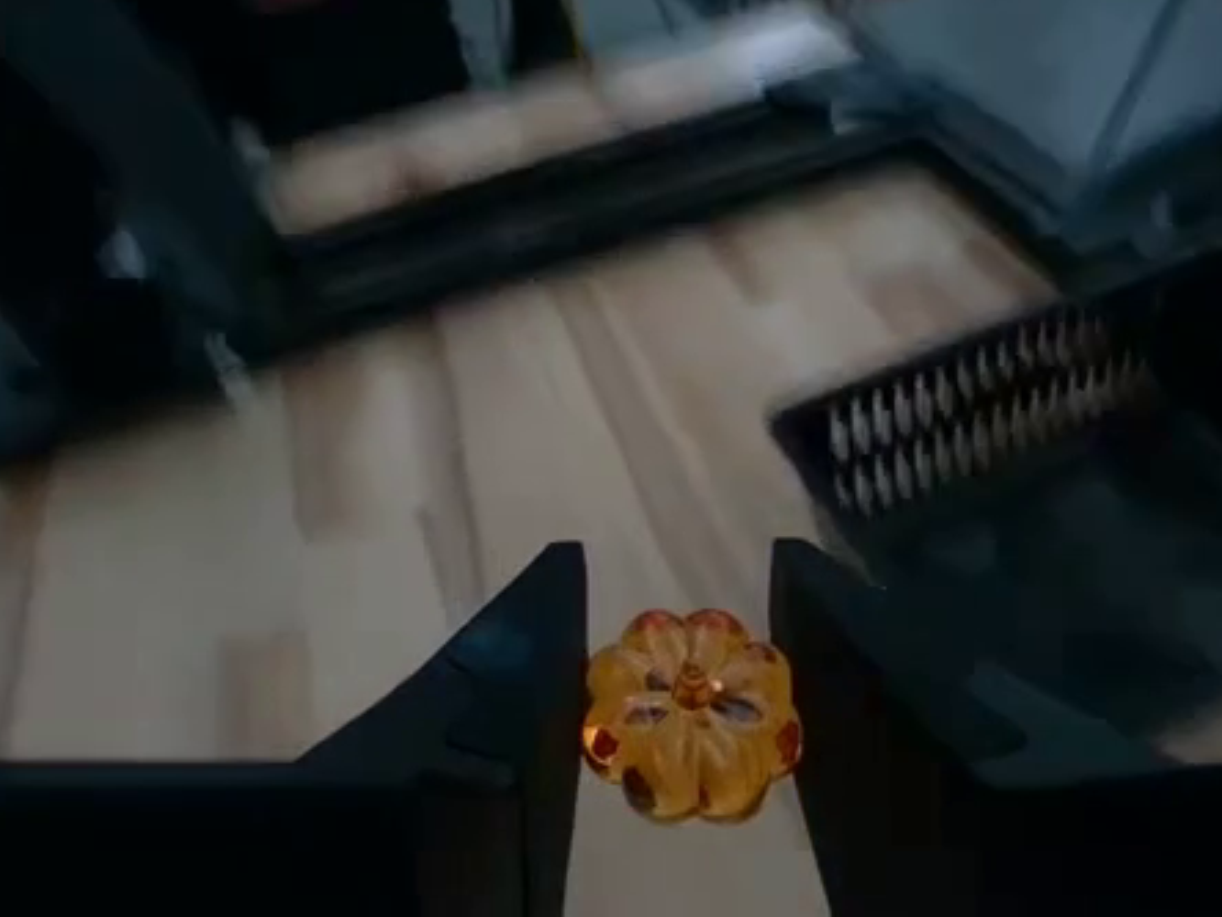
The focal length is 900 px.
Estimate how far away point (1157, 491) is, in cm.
26.4
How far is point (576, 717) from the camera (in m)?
0.087
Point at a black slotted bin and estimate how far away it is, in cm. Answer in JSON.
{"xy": [1138, 480], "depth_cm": 26.8}
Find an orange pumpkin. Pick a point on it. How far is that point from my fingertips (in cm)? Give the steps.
Where the fingertips would meet: at (674, 577), depth ~ 10.9 cm
Orange pumpkin: at (692, 722), depth ~ 8.6 cm
Ahead = object depth - fingertip depth = 8.6 - 10.9 = -2.3 cm
Right of the fingertips ~ 0.0 cm
Down from the fingertips ~ 1.0 cm
Straight-line distance = sqrt(ahead**2 + right**2 + down**2) = sqrt((-2.3)**2 + 0.0**2 + 1.0**2) = 2.5 cm
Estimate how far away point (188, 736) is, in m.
0.258
